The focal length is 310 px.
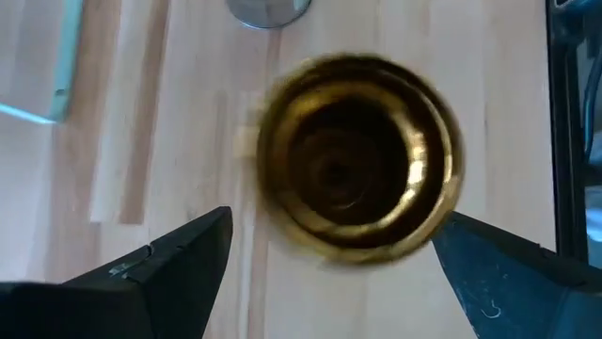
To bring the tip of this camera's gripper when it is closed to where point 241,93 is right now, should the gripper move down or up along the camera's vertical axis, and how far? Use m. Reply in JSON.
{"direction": "up", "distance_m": 0.084}

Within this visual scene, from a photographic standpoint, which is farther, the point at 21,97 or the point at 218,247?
the point at 21,97

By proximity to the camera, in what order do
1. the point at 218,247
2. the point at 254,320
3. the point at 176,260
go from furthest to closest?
the point at 254,320
the point at 218,247
the point at 176,260

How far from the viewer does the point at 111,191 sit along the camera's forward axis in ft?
0.806

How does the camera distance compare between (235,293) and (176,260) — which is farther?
(235,293)

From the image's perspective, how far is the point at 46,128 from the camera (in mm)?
253

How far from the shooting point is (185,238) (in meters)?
0.078

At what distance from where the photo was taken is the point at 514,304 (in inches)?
2.71

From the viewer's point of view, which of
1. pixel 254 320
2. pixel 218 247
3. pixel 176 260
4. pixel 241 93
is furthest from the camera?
pixel 241 93

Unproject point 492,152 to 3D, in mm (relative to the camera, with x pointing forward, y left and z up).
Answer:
(245, -153, 16)

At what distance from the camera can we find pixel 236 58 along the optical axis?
10.16 inches

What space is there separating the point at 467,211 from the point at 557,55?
0.151 meters

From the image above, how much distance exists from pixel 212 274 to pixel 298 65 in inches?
8.14

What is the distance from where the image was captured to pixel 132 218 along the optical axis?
24.3cm

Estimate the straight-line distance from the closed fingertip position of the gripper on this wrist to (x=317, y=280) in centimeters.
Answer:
14.1

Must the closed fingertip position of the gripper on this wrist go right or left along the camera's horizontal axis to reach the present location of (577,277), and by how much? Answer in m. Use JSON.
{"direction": "right", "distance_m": 0.044}

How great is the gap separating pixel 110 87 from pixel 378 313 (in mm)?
286

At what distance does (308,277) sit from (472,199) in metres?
0.143

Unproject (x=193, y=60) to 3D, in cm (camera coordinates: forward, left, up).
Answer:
(25.8, 9.3, 9.5)

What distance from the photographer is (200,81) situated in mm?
256

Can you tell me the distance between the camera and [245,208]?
24.3 cm

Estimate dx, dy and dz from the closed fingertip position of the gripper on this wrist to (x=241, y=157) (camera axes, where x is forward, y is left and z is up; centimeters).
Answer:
(13.8, 6.0, 3.1)

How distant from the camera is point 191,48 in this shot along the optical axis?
10.23 inches

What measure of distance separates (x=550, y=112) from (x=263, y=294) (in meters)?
0.275

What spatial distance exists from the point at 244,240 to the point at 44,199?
0.549 feet

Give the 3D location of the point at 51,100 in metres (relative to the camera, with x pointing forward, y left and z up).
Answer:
(0.255, 0.213, 0.061)

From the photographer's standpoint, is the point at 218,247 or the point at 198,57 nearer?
the point at 218,247
